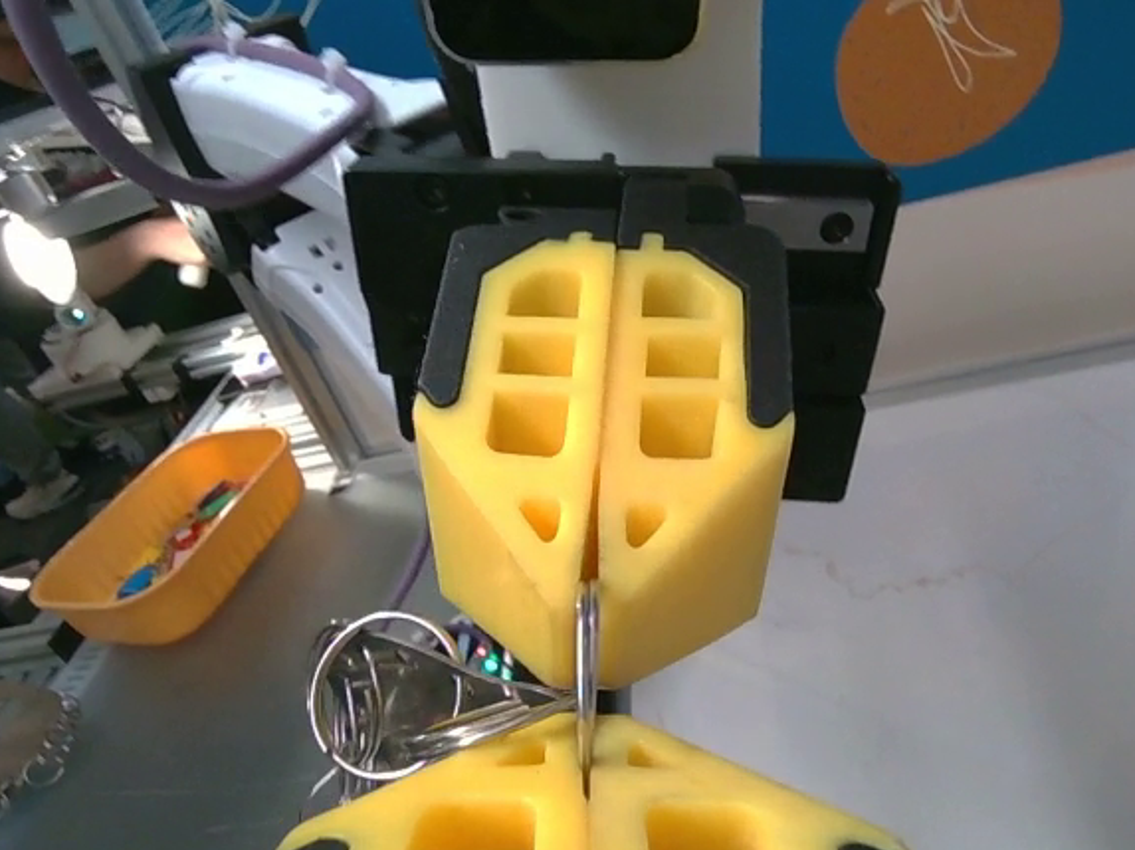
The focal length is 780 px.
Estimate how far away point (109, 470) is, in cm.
295.6
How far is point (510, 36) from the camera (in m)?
0.127
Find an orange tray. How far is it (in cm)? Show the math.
Location: (80, 583)
Edge pixels: (83, 635), (283, 435)
Size in pixels = √((283 − 83)² + (635 − 435)²) = 283 px
True size ≈ 24.6 cm
Depth = focal length × true size / size in pixels = 780 × 24.6 / 283 = 67.8 cm
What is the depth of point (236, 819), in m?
0.496
